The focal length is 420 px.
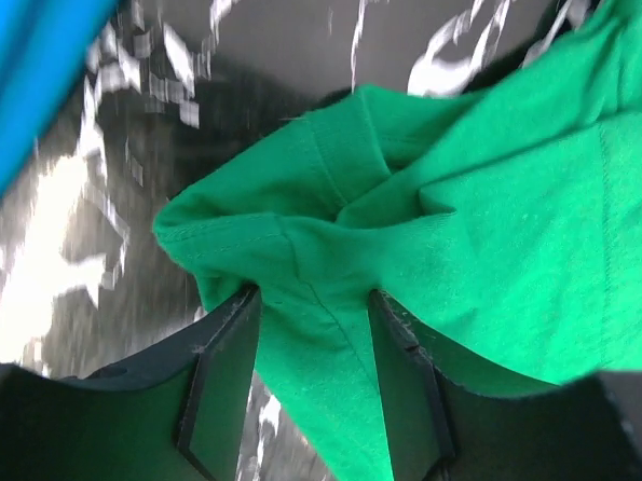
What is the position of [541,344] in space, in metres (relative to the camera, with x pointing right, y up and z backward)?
(0.098, -0.047, -0.186)

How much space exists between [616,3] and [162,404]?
0.652 feet

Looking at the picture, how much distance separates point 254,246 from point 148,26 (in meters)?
0.071

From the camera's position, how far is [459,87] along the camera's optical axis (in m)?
0.154

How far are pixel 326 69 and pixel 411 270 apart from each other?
2.92 inches

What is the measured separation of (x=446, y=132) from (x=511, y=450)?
118 millimetres

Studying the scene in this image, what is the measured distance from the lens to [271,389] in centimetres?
15.7

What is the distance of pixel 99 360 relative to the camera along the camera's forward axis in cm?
14.4

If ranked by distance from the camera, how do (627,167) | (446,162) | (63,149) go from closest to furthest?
(63,149)
(446,162)
(627,167)

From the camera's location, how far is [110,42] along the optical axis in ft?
0.391

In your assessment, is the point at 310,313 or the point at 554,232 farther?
the point at 554,232

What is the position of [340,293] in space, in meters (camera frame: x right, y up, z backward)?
(0.007, -0.019, -0.147)

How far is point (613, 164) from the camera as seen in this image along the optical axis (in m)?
0.169

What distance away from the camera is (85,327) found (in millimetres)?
139

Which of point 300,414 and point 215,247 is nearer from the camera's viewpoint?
point 215,247

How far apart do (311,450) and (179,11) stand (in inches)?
6.80

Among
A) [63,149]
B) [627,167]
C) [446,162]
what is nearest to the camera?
[63,149]

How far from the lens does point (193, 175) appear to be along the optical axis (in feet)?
0.445

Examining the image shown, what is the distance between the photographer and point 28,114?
0.369 feet

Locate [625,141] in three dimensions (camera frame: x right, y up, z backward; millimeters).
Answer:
(121, 39, -167)

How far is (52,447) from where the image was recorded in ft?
0.136

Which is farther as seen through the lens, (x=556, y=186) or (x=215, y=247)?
(x=556, y=186)

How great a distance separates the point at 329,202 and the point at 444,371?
0.079 m
